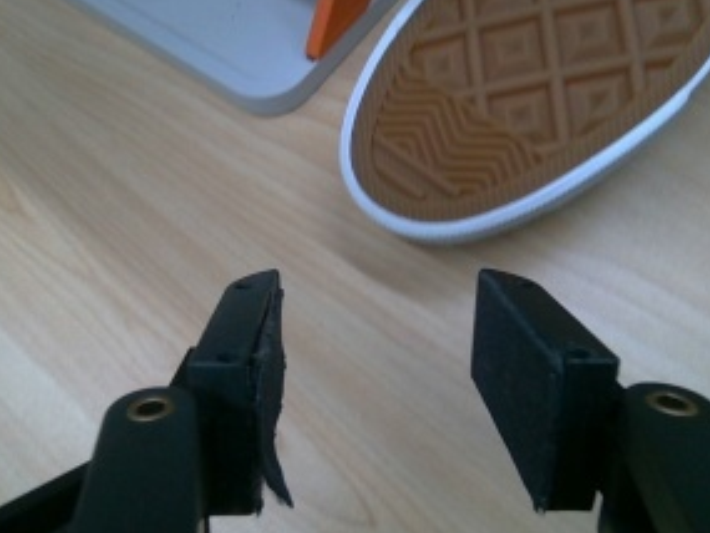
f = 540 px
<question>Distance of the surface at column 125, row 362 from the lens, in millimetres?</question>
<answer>204 millimetres</answer>
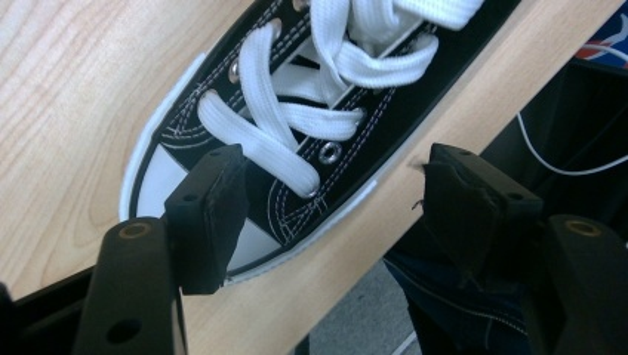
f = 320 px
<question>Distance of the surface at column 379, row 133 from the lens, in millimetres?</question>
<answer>158 millimetres</answer>
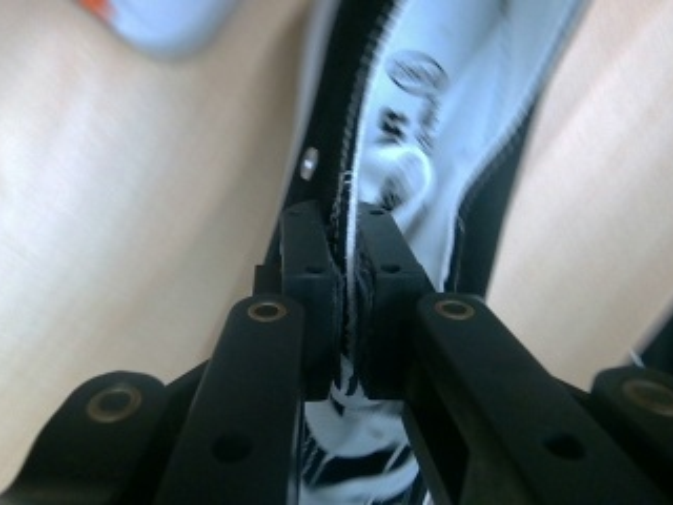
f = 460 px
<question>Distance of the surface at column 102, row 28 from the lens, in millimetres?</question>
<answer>172 millimetres</answer>
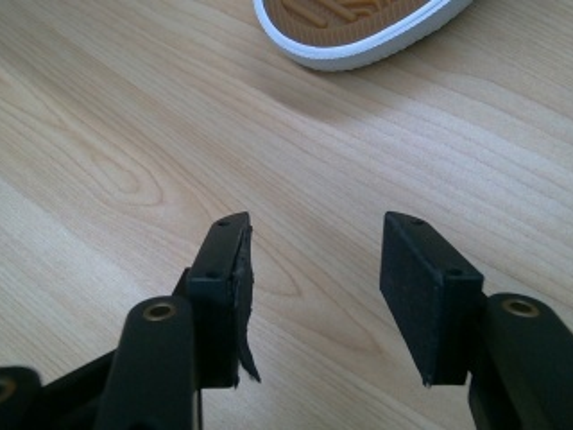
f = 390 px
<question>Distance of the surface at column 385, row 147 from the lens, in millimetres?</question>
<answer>177 millimetres</answer>
